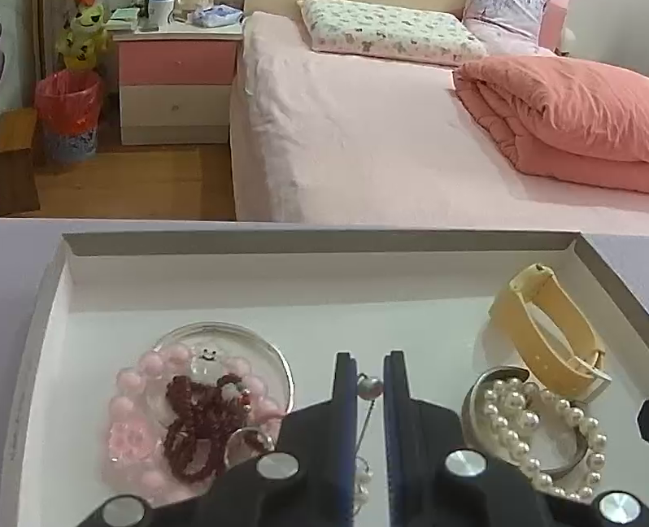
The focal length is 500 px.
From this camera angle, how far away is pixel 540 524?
58 mm

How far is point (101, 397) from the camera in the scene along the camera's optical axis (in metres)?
0.205

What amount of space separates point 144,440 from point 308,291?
0.405ft

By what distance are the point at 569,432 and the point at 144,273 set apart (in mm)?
234

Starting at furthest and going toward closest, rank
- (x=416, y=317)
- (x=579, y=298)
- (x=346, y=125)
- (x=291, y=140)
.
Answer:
1. (x=346, y=125)
2. (x=291, y=140)
3. (x=579, y=298)
4. (x=416, y=317)

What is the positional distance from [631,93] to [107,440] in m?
1.381

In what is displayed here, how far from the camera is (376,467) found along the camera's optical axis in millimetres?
200

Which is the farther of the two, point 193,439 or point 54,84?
point 54,84

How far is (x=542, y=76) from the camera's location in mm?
1104

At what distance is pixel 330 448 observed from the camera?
81 millimetres

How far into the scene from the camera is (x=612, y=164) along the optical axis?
1.087m

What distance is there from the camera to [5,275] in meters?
0.251

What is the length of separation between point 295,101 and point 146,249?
105.3cm

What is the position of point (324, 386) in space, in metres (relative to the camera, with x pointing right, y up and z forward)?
(0.000, -0.058, 0.231)

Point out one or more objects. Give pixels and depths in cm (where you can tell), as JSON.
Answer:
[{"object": "tray", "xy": [324, 243], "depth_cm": 27.5}, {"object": "thin chain", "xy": [363, 428]}]

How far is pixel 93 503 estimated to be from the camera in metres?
0.166

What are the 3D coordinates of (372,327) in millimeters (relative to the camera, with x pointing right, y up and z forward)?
(25, -34, 262)

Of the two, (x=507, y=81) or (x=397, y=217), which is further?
(x=507, y=81)
